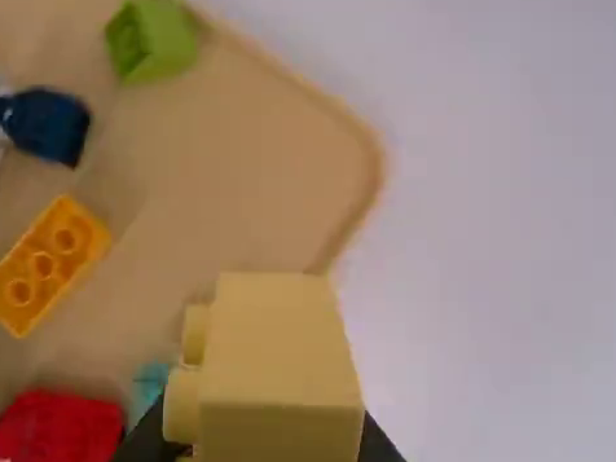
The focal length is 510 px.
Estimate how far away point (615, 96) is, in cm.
26.7
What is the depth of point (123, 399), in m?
0.256
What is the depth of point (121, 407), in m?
0.255
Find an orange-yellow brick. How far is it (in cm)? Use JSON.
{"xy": [43, 264], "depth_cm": 23.7}
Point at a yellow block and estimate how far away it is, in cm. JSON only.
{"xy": [273, 394], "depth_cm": 6.3}
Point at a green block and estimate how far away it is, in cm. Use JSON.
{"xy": [150, 38], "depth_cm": 23.4}
